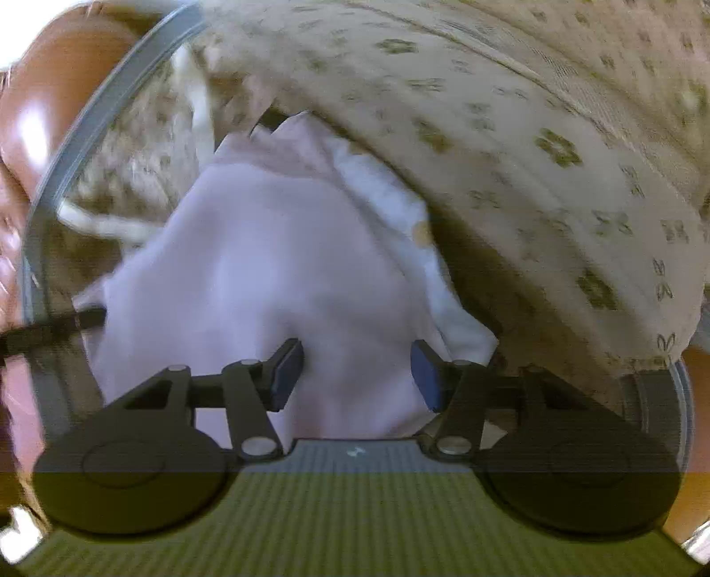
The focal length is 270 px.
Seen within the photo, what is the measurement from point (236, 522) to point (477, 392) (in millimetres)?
72

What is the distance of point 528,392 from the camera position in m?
0.07

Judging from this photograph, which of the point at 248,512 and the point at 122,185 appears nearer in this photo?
the point at 248,512

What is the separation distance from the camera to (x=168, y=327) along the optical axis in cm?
14.0

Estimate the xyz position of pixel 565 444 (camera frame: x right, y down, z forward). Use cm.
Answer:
(4.9, 3.8, 4.8)

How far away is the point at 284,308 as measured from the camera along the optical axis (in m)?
0.13

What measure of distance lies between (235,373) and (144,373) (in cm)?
9.4

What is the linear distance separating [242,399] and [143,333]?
0.11 m

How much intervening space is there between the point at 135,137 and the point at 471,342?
41.0 cm

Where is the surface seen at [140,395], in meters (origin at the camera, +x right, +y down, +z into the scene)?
(-0.065, 0.036, 0.069)

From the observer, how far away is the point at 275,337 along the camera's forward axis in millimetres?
128

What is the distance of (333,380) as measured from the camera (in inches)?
4.92

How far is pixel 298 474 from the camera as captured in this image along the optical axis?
49mm

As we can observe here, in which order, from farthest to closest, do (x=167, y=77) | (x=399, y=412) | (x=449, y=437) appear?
1. (x=167, y=77)
2. (x=399, y=412)
3. (x=449, y=437)

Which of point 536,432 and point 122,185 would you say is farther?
point 122,185

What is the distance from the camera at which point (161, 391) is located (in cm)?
7.5

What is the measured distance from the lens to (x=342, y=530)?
0.04 metres
